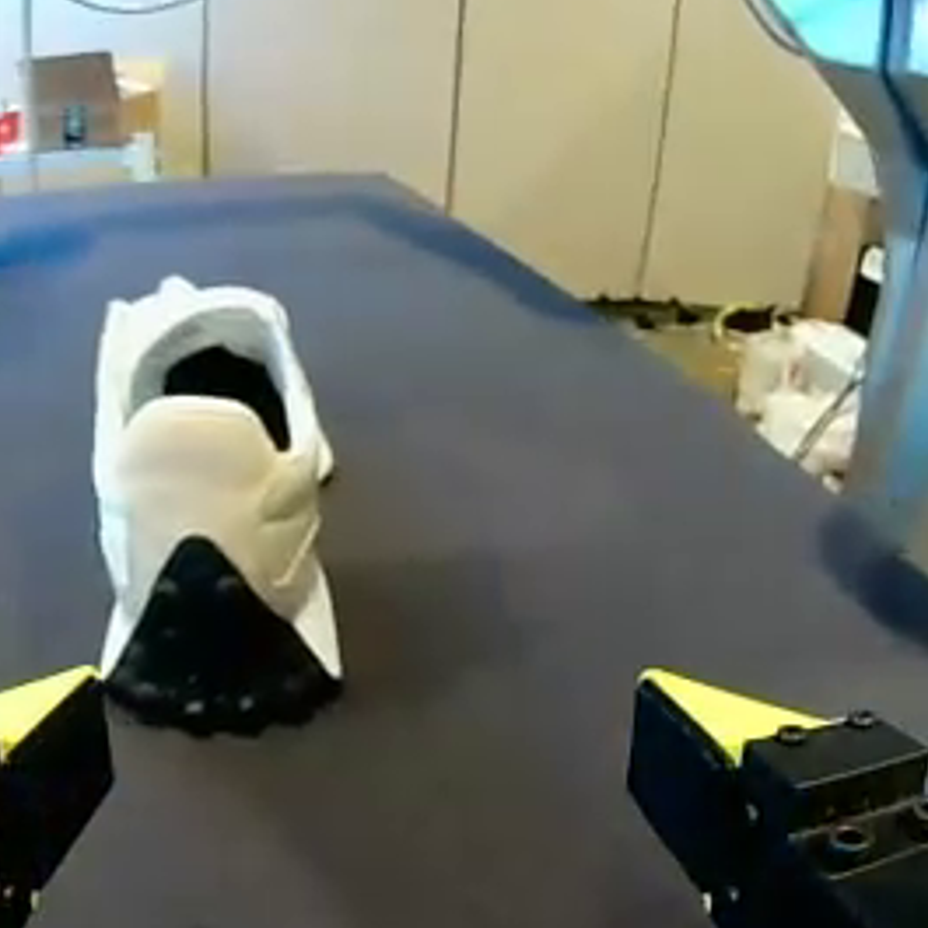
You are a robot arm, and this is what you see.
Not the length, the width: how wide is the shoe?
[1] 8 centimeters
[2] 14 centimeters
1
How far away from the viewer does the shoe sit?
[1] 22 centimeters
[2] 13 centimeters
1
